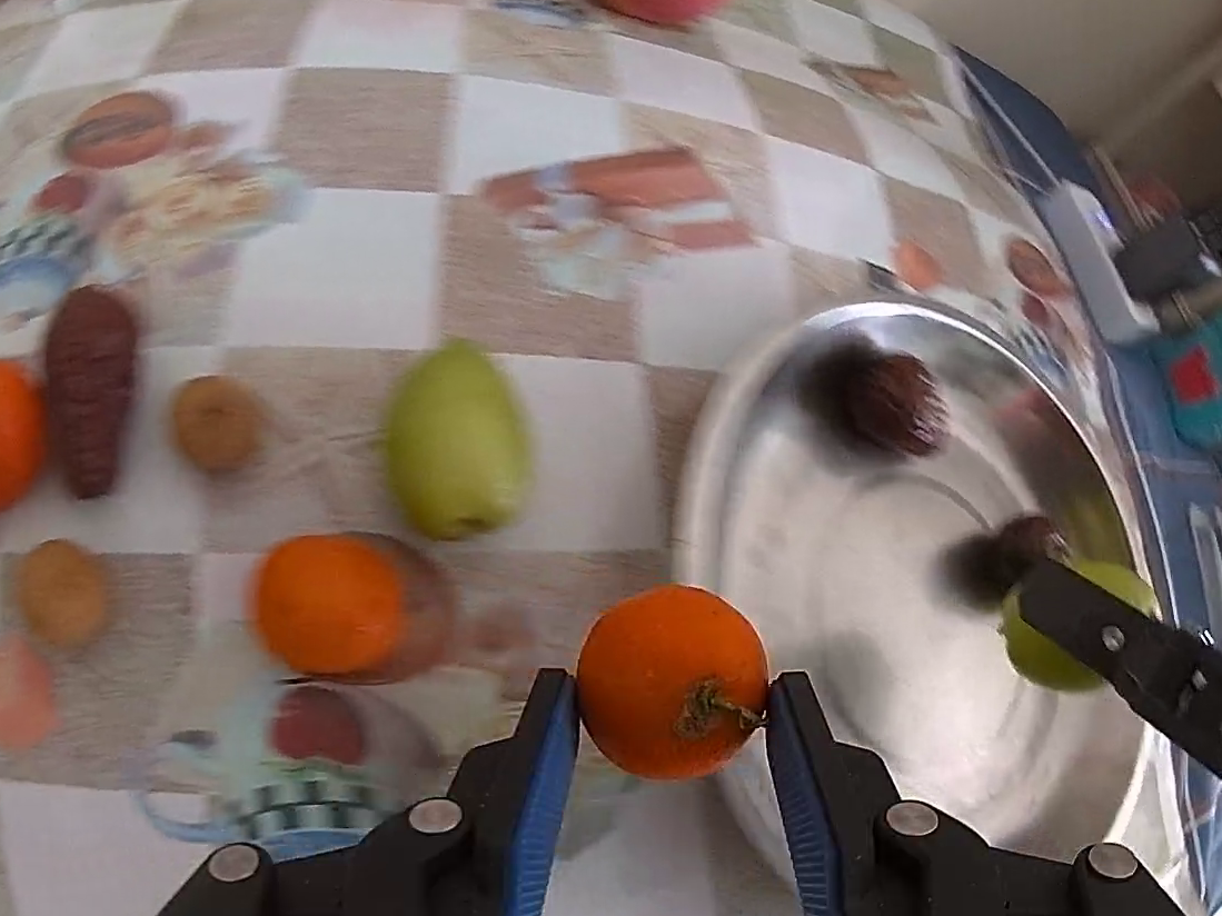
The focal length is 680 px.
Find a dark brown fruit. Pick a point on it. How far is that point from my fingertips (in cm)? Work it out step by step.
Where the fingertips would meet: at (662, 685), depth ≈ 13.1 cm
Dark brown fruit: at (896, 410), depth ≈ 23.0 cm
Ahead = object depth - fingertip depth = 23.0 - 13.1 = 9.9 cm
Right of the fingertips ≈ 8.3 cm
Down from the fingertips ≈ -6.9 cm
Distance = √(ahead² + right² + down²) = √(9.9² + 8.3² + (-6.9)²) = 14.6 cm
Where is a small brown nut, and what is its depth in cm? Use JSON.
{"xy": [217, 415], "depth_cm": 14.2}
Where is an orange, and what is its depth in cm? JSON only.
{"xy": [328, 606], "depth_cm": 13.2}
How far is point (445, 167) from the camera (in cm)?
21.0
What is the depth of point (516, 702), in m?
0.173
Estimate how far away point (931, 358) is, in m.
0.255
